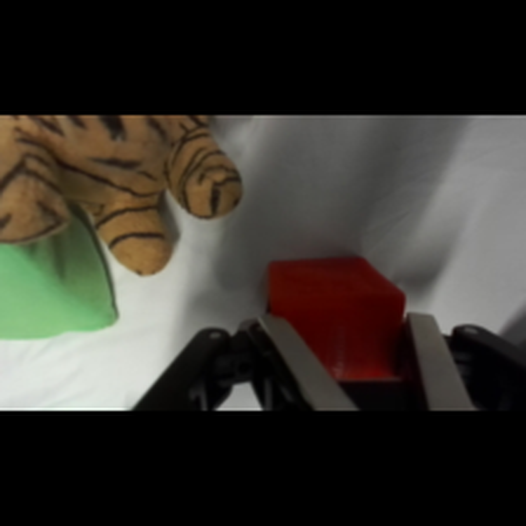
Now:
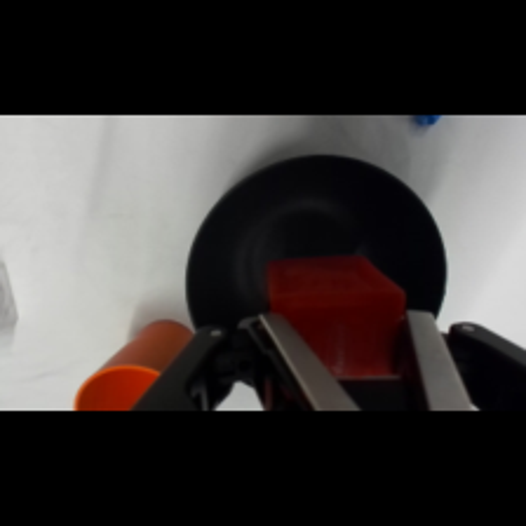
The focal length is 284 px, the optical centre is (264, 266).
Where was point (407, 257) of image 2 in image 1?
out of view
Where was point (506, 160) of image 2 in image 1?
out of view
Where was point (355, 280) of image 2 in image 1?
on the gripper
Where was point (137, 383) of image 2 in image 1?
out of view
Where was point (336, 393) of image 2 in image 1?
on the gripper
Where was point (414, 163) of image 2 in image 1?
out of view
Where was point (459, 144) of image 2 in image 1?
out of view
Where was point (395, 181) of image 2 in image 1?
out of view
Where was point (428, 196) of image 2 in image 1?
out of view
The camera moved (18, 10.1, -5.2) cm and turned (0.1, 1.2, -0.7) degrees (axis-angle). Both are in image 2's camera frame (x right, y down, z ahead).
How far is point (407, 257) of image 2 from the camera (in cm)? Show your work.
Same point in image 1: out of view, so can't triangulate
Depth ~ 21.1 cm
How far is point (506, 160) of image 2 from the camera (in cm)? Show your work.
Same point in image 1: out of view, so can't triangulate
Depth ~ 23.2 cm
